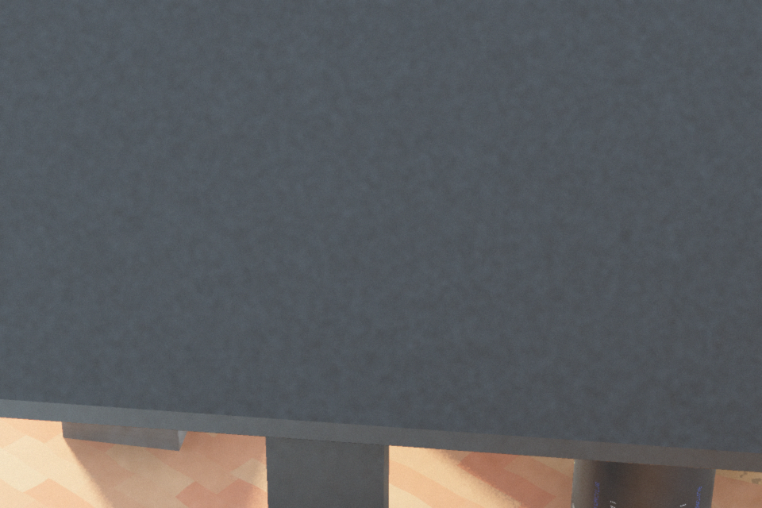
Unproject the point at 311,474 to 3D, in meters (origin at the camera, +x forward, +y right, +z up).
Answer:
(0.922, -0.032, -0.103)

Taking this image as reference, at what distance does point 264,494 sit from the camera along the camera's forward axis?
107.9 centimetres

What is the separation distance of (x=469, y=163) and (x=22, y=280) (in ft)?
0.678

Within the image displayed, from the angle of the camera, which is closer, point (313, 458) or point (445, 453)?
point (313, 458)

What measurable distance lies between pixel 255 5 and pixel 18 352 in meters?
0.212

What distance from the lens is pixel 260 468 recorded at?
109.7cm

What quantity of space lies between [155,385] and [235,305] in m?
0.060

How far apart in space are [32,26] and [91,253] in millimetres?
109

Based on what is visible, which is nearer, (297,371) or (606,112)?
(606,112)

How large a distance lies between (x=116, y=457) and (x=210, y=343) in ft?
0.831

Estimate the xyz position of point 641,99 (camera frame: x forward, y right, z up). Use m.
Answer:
(0.785, 0.103, 0.061)

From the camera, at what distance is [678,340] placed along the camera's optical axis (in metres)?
0.846

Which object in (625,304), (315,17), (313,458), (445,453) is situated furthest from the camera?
(445,453)

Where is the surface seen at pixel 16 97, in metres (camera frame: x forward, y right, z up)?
(0.815, -0.150, 0.065)

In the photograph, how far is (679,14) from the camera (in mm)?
763

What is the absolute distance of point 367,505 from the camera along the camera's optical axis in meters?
0.929

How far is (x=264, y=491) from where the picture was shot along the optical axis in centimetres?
108.1

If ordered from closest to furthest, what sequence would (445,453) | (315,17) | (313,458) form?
(315,17)
(313,458)
(445,453)

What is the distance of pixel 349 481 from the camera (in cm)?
92.2

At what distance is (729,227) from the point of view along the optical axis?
0.813 meters

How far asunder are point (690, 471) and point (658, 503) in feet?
0.077

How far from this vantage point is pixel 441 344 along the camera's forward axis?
861 mm

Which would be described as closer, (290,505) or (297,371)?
(297,371)
